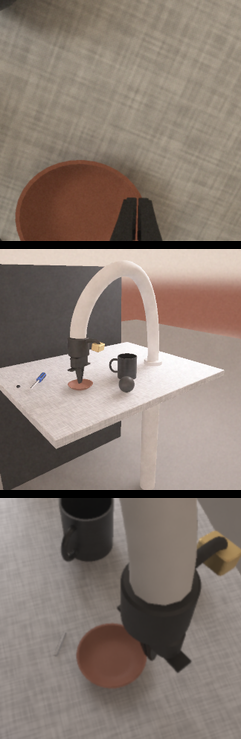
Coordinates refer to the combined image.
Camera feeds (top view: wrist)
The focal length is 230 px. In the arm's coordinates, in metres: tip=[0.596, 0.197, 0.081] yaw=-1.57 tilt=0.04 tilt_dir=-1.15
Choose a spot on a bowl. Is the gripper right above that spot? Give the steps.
Bowl: at (73, 203)
Where the gripper would land: (136, 173)
Gap right in the picture ≈ -0.050 m
Gap up in the picture ≈ -0.024 m
Picture right, in the arm's axes = (cos(yaw), sin(yaw)) = (cos(-1.57), sin(-1.57)) = (0.001, -1.000)
Picture up, in the arm's axes = (-sin(yaw), cos(yaw)) = (1.000, 0.001)
Move = gap right × picture right + gap up × picture up = -0.050 × (0.001, -1.000) + (-0.024) × (1.000, 0.001) = (-0.024, 0.050) m
New position = tip + move = (0.596, 0.197) + (-0.024, 0.050) = (0.572, 0.247) m
Distance to move = √((-0.024)² + 0.050²) = 0.055 m
Lined up (within 0.02 m)? 0.055 ≥ 0.02, so no
